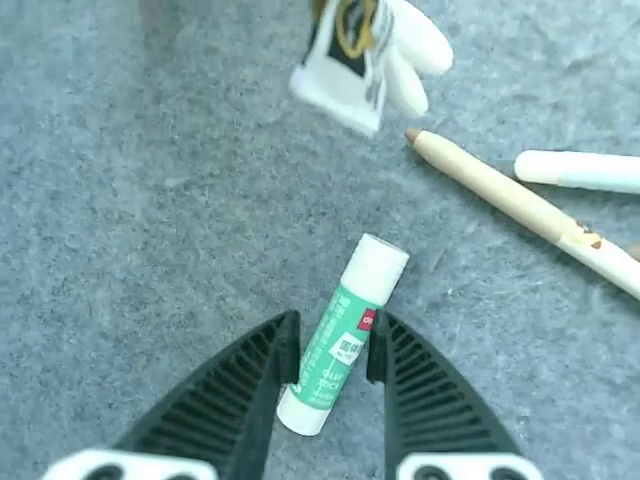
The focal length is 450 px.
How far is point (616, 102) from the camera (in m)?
0.157
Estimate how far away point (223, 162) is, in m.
0.204
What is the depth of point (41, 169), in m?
0.237
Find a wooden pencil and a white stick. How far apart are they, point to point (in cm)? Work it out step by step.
Wooden pencil: pixel (499, 188), depth: about 16.0 cm
White stick: pixel (579, 170), depth: about 15.3 cm
Difference across the image: about 2.5 cm
Depth difference = 16.0 - 15.3 = 0.7 cm
Distance = sqrt(difference across the image^2 + depth difference^2) = sqrt(2.5^2 + 0.7^2) = 2.6 cm
